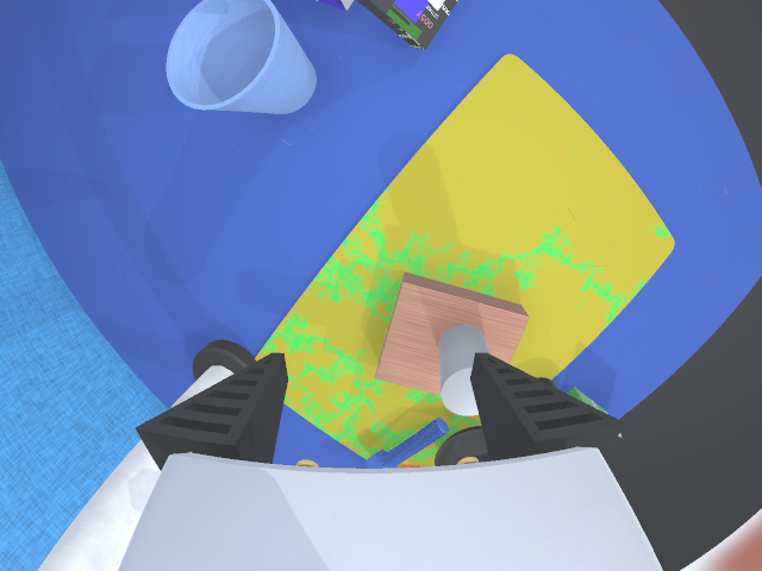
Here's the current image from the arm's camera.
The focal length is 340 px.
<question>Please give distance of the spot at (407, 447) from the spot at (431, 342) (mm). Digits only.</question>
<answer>137</answer>
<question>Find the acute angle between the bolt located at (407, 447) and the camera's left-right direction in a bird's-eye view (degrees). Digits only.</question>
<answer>48</answer>
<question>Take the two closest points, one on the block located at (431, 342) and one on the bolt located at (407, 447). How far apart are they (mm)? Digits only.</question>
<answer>42</answer>
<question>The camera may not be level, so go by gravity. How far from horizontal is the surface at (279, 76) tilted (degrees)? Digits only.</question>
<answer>84</answer>
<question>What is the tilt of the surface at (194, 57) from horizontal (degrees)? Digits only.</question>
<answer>83</answer>
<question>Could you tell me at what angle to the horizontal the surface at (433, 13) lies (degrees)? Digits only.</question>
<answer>51</answer>
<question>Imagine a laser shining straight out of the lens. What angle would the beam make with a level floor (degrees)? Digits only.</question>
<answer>70</answer>
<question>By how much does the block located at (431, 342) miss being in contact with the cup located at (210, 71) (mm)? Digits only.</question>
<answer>170</answer>
